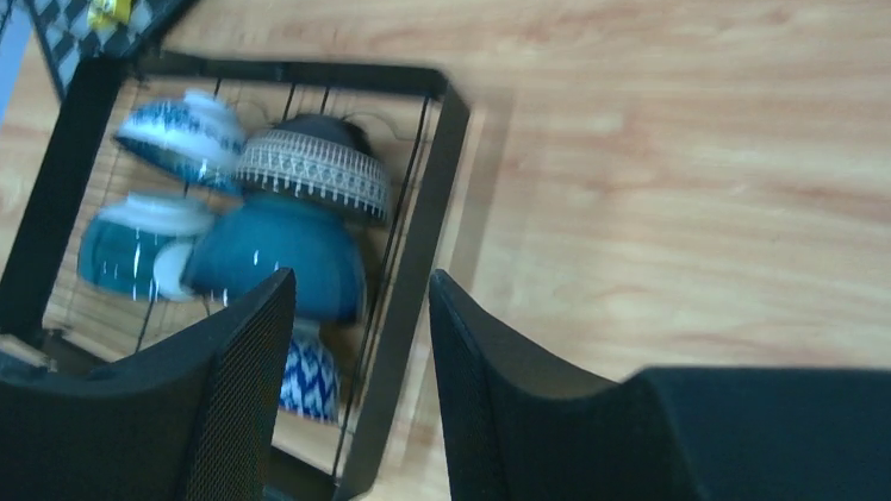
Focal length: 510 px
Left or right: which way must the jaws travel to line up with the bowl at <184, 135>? left
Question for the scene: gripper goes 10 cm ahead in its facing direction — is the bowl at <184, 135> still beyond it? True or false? true
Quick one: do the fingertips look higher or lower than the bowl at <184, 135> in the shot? lower
